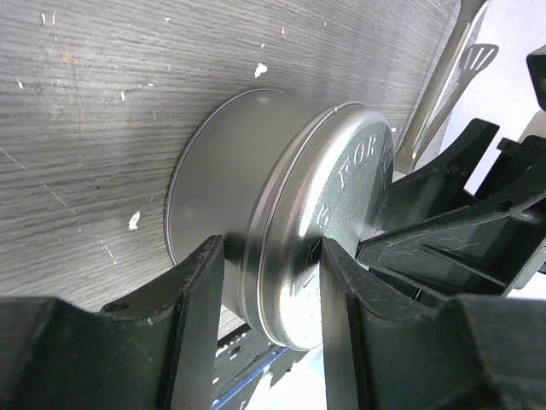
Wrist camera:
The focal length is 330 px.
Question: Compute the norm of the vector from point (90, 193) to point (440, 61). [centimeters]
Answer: 43.0

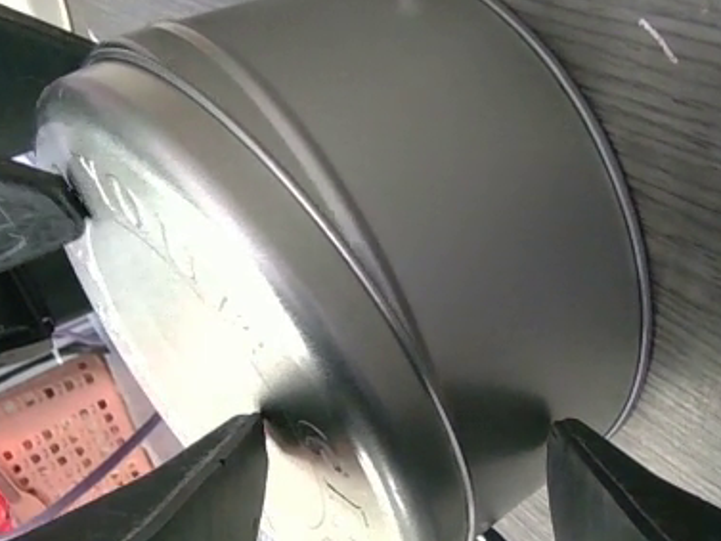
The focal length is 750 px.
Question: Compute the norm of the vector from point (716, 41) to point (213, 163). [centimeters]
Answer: 8.1

